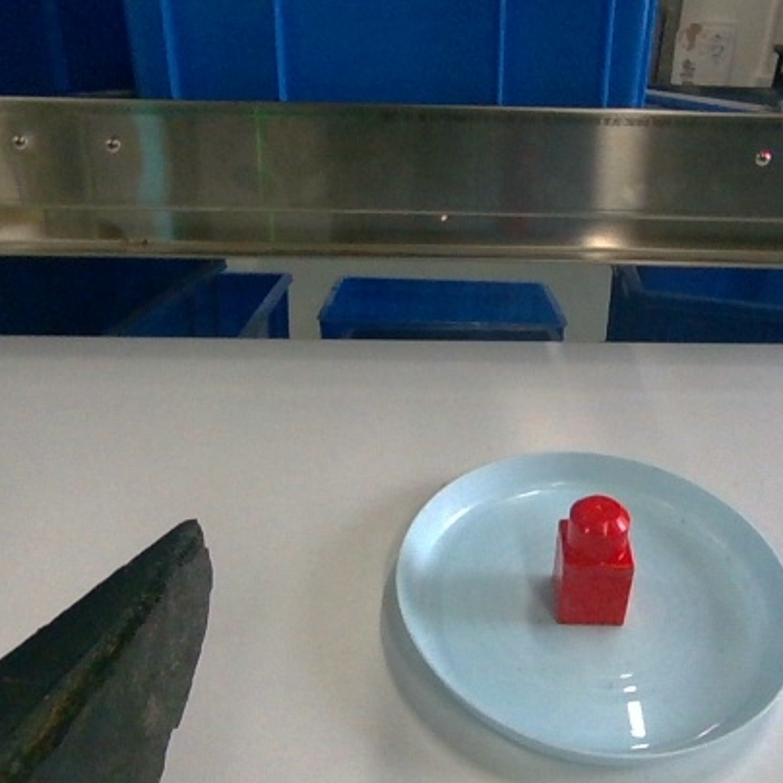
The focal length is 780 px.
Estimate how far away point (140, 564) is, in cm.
8.7
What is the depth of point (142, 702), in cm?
8.1
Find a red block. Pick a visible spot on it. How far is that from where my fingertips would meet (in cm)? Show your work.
Where the fingertips would meet: at (529, 552), depth ≈ 10.1 cm
Red block: at (594, 564), depth ≈ 33.4 cm
Forward = object depth − fingertip depth = 33.4 − 10.1 = 23.3 cm
Right of the fingertips ≈ 4.9 cm
Down from the fingertips ≈ 5.9 cm
Straight-line distance = √(forward² + right² + down²) = √(23.3² + 4.9² + 5.9²) = 24.5 cm
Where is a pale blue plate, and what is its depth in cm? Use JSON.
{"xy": [663, 685], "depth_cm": 32.3}
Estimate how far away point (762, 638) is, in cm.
34.1
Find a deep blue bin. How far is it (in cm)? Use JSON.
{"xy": [508, 0], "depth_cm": 45.0}
